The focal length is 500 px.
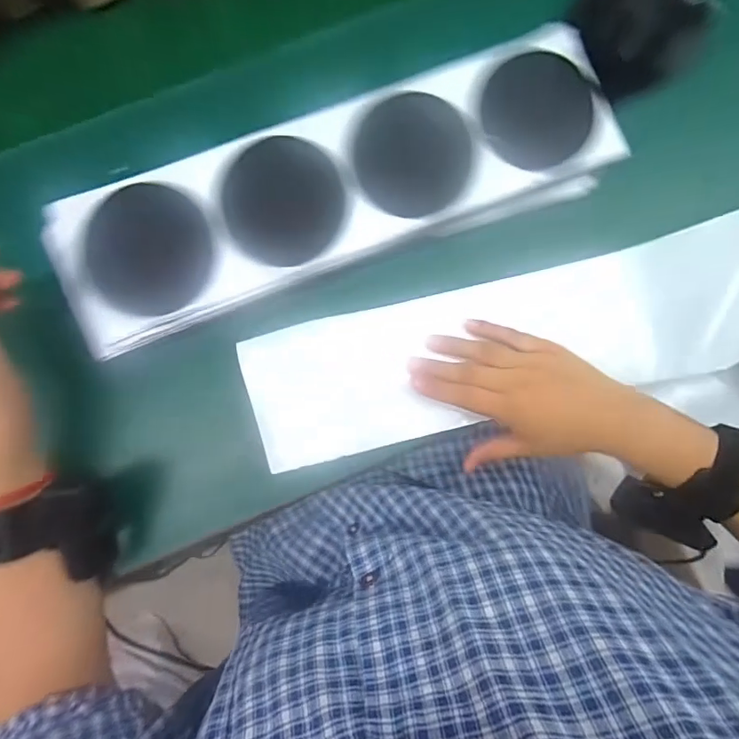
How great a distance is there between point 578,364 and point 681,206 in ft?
1.400

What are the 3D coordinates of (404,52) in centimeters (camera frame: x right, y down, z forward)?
(3.9, -35.1, 55.0)

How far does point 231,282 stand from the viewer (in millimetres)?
362

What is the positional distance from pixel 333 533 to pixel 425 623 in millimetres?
200

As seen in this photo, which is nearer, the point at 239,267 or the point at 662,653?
the point at 662,653

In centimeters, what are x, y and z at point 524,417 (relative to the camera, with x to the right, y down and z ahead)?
(11.7, 3.7, 37.5)

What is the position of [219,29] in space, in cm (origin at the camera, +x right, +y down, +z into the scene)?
(-14.6, -33.0, 48.2)

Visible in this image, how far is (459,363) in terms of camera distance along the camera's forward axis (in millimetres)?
371

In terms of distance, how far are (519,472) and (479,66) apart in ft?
1.112

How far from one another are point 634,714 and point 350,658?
0.135 meters

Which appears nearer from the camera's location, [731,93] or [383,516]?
[383,516]

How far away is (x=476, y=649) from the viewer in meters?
0.241

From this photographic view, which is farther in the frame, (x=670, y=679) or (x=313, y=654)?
(x=313, y=654)

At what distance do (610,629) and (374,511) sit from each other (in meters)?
0.217

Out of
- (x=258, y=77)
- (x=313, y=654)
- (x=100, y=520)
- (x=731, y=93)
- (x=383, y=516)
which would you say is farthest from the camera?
(x=731, y=93)

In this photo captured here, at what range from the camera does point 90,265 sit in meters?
0.350

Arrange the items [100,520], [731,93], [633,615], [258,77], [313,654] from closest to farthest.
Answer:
[633,615]
[313,654]
[100,520]
[258,77]
[731,93]

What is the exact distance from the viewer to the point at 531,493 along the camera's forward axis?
1.472 ft

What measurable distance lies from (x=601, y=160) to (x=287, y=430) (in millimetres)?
314

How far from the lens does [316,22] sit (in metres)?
0.519

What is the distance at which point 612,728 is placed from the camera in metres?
0.205

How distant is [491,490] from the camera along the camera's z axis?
1.463 feet

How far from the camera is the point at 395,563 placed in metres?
0.321
